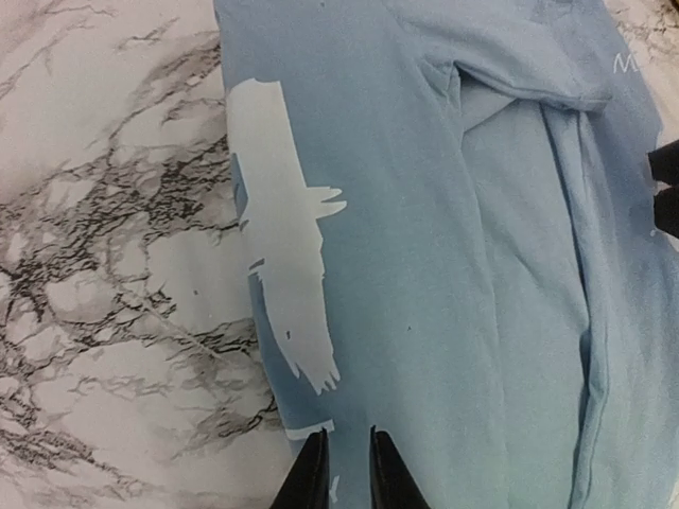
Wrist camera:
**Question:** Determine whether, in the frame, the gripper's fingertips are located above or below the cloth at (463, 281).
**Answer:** Below.

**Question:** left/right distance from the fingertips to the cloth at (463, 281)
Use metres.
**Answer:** 0.044 m to the right.

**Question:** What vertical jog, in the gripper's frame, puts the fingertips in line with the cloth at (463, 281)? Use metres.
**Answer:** 0.024 m up.

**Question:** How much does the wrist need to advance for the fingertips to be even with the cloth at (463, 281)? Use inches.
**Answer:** About 2.2 in.

